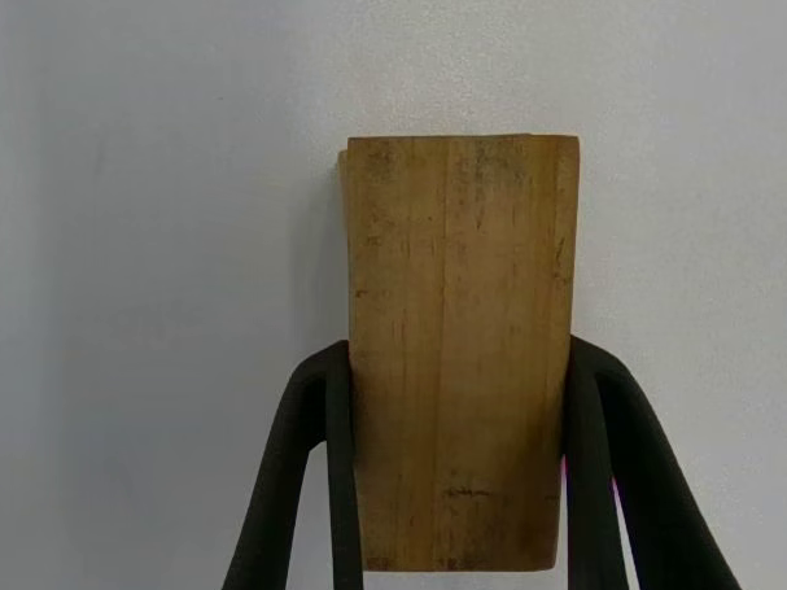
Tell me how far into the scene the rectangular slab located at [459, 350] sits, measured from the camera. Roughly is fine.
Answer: approximately 11cm
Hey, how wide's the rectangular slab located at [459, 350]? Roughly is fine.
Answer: approximately 3cm
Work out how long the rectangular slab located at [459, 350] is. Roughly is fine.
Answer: approximately 6cm
